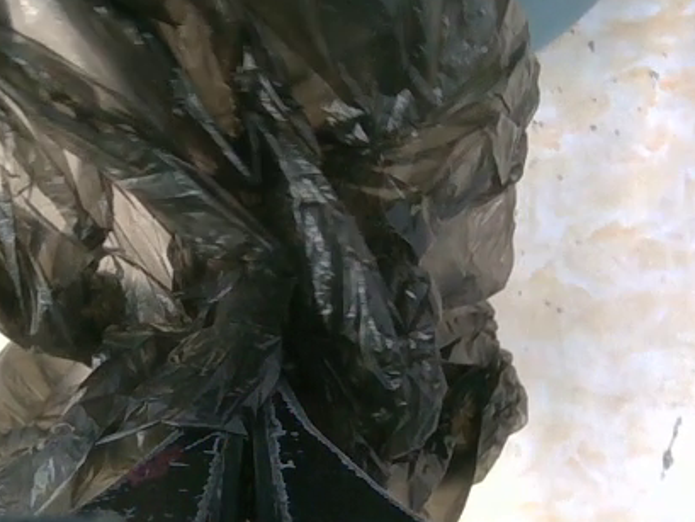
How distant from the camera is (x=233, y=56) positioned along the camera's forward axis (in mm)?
128

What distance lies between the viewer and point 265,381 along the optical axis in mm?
124

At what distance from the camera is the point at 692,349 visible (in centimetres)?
32.4

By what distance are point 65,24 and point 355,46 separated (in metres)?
0.05

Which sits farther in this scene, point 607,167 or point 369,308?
point 607,167

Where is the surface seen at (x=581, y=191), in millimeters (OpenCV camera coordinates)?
(103, -31, 339)

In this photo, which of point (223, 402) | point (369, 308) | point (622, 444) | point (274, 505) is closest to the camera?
point (274, 505)

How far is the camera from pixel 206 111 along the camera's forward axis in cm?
12.8

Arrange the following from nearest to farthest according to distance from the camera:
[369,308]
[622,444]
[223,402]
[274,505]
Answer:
[274,505] < [223,402] < [369,308] < [622,444]

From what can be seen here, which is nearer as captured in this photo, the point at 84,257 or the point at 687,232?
the point at 84,257

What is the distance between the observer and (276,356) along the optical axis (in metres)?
0.13

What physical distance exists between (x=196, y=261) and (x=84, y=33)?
4.4 centimetres

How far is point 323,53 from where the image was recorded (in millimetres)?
133

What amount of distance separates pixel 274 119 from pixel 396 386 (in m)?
0.05

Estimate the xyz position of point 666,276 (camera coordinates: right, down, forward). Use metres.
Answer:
(0.135, 0.007, 0.328)

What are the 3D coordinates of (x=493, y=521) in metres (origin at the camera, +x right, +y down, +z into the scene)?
(0.065, 0.118, 0.338)

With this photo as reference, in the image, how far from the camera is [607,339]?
0.33 metres

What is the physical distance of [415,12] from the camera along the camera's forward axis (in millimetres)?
136

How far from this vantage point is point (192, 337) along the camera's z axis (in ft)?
0.43

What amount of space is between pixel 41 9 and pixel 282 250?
0.06m

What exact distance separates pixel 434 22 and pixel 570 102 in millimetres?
222

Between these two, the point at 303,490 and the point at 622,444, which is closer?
the point at 303,490

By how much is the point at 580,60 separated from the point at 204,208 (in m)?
0.26
